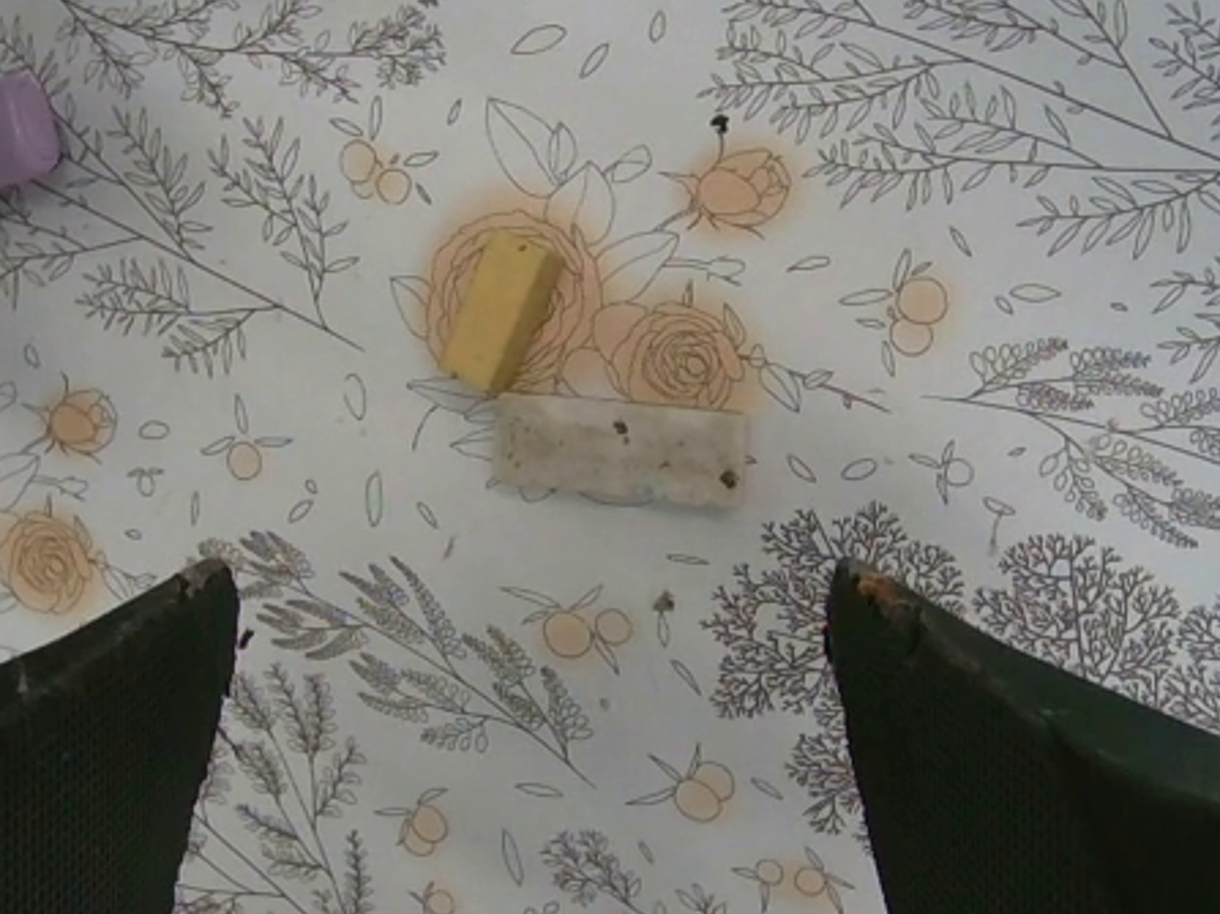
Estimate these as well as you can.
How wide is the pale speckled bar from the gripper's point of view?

The pale speckled bar has a width of 0.020 metres.

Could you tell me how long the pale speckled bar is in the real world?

At full length, the pale speckled bar measures close to 0.053 metres.

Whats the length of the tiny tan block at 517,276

Lengthwise, the tiny tan block at 517,276 comes in at around 0.032 metres.

